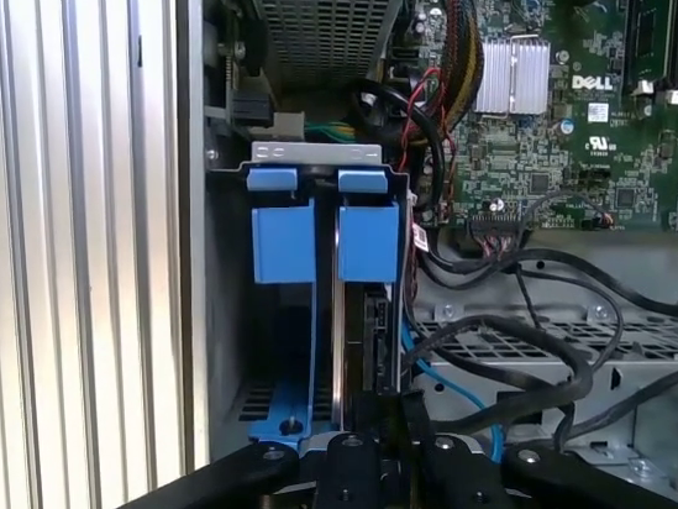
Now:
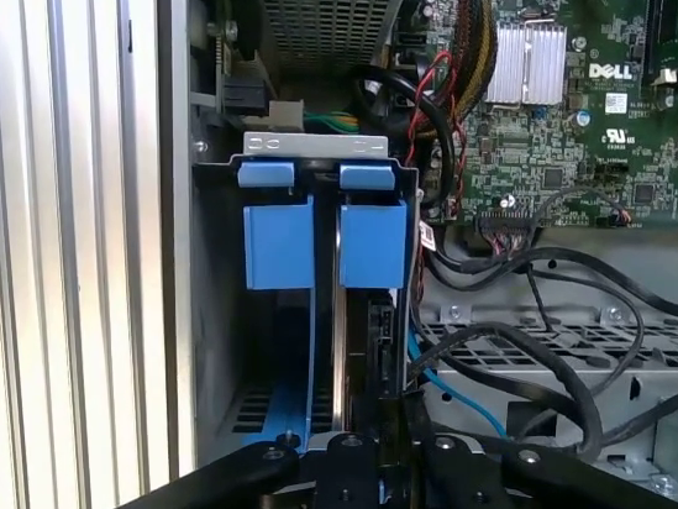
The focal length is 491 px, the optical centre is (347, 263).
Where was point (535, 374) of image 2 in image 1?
[522, 366]
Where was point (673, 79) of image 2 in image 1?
[650, 90]
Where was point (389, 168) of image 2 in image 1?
[382, 173]
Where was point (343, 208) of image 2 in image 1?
[342, 209]
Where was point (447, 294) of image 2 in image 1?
[441, 293]
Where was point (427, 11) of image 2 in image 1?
[420, 28]
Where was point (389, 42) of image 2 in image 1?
[384, 56]
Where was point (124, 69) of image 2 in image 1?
[133, 81]
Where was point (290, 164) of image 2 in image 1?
[294, 170]
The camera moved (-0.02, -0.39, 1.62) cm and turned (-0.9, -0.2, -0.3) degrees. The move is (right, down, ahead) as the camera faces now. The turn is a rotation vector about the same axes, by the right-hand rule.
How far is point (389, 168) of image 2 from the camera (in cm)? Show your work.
Match in image 1: (382, 173)
Lens distortion: small
Corrected for the turn = (382, 173) rotated by (0.9, 0.2, 0.3) degrees = (384, 165)
Parallax in x = 384 - 389 = -5 px, too small to triangulate
Depth by eye: about 14.8 cm
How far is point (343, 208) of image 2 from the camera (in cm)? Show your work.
Match in image 1: (342, 209)
Lens distortion: small
Corrected for the turn = (342, 209) rotated by (0.9, 0.2, 0.3) degrees = (344, 201)
Parallax in y = 201 - 208 = -7 px, too small to triangulate
Depth by eye: about 15.1 cm
